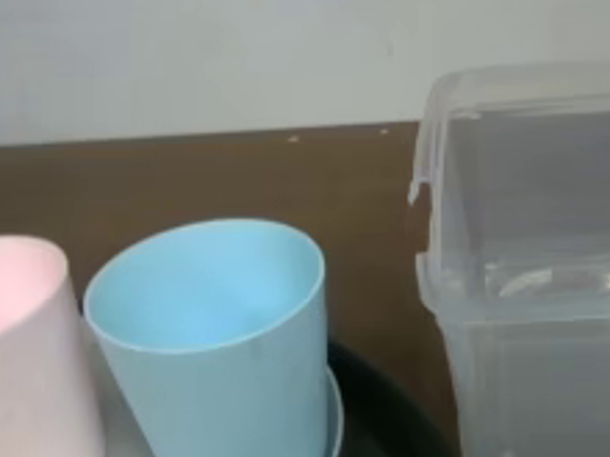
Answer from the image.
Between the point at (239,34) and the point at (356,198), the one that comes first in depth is the point at (356,198).
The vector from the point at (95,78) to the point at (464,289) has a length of 46 cm.
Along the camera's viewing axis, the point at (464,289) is 26 cm out.
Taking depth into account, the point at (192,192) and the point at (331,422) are 30 cm apart.
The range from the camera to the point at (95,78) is 66 cm.
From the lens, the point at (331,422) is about 31 cm away.
